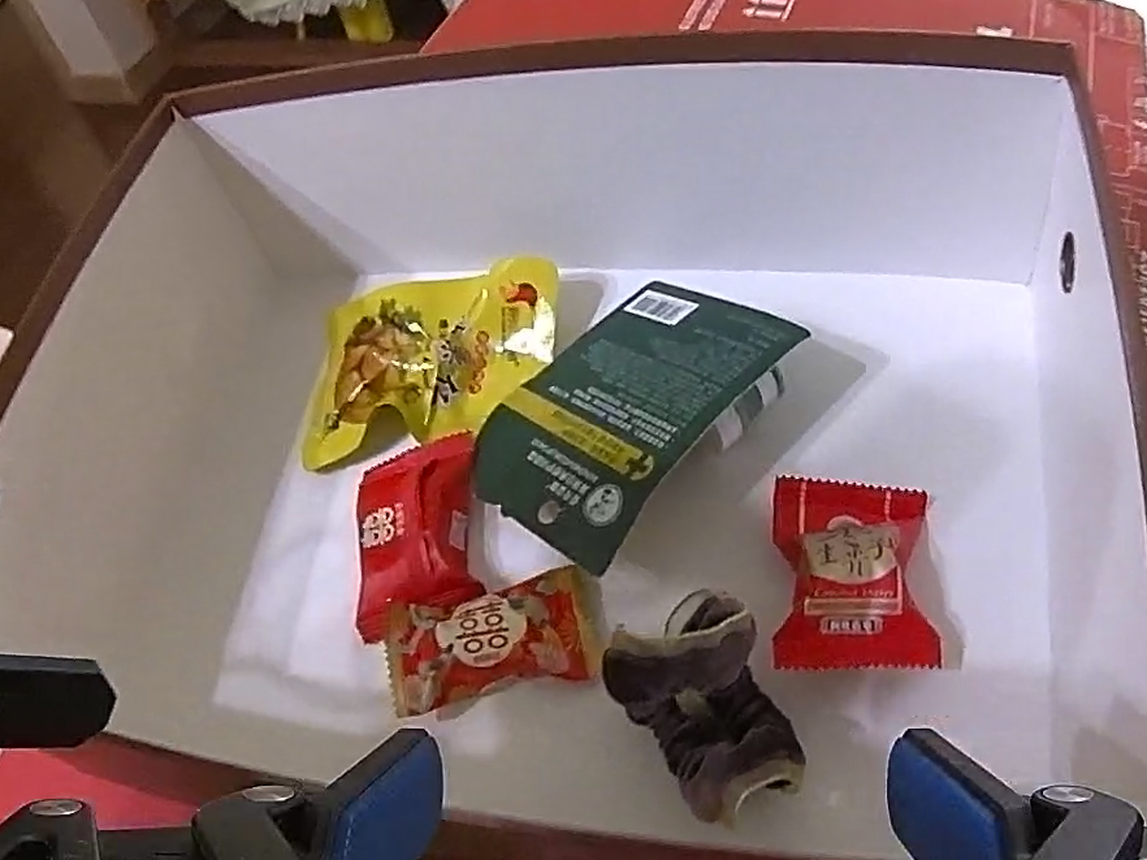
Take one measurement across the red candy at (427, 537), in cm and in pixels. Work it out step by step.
True size ≈ 3.8 cm
Endpoints: (357, 542), (468, 535)
Apparent size = √((468 - 357)² + (542 - 535)²) = 111 px
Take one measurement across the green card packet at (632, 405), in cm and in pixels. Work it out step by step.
True size ≈ 10.6 cm
Endpoints: (520, 522), (732, 302)
Apparent size = √((732 - 520)² + (522 - 302)²) = 306 px
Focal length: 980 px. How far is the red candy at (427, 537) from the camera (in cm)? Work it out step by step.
Depth = focal length · true size / apparent size = 980 · 3.8 / 111 = 33.5 cm
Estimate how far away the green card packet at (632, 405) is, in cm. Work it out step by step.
Depth = focal length · true size / apparent size = 980 · 10.6 / 306 = 33.9 cm
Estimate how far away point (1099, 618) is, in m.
0.221
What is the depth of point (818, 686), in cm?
28.4
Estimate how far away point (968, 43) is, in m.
0.261
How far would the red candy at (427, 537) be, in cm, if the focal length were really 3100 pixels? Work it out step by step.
Depth = focal length · true size / apparent size = 3100 · 3.8 / 111 = 106.1 cm
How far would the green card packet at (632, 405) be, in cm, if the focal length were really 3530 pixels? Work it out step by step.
Depth = focal length · true size / apparent size = 3530 · 10.6 / 306 = 122.3 cm
